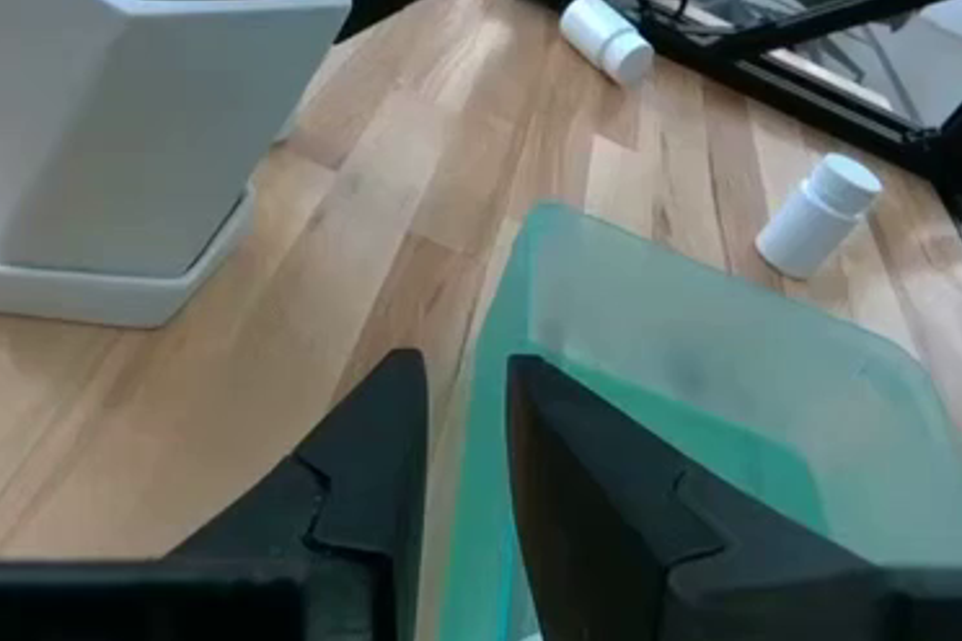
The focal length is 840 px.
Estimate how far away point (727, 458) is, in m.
0.373
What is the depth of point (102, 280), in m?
0.290
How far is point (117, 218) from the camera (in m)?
0.274
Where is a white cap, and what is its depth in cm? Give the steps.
Position in the image: (844, 182)
Edges: (821, 161), (868, 209)
Size in the image = √((868 - 821)² + (209 - 161)²) = 67 px
True size ≈ 3.8 cm
Depth = focal length · true size / size in the image = 840 · 3.8 / 67 = 47.6 cm
